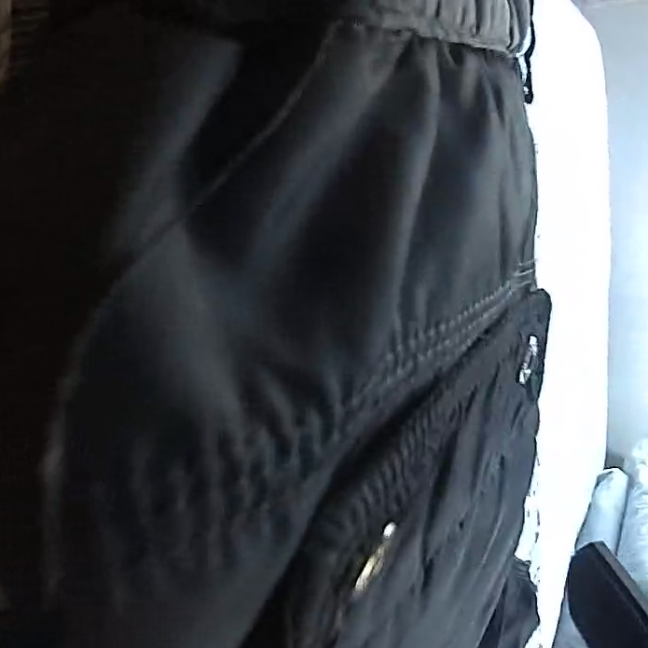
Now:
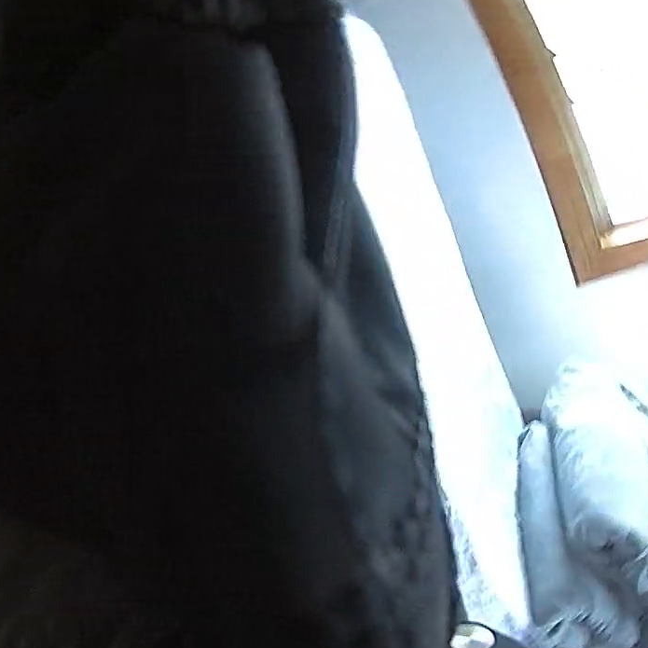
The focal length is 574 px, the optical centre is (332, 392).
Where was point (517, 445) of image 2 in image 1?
[595, 483]
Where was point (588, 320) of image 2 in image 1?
out of view
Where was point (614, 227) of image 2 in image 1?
out of view
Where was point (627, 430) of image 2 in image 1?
out of view
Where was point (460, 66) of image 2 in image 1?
out of view
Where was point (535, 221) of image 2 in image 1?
out of view
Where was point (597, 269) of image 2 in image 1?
out of view
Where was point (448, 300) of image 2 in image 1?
[589, 329]
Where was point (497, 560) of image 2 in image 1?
[548, 591]
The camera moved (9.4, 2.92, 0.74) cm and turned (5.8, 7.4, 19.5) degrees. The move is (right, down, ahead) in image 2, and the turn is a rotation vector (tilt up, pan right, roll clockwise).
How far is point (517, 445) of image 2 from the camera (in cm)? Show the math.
Same point in image 1: (595, 483)
Lens distortion: too large to triangulate
Depth by eye ≈ 147.0 cm
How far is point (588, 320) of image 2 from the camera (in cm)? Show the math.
Same point in image 1: out of view, so can't triangulate
Depth by eye ≈ 207.0 cm
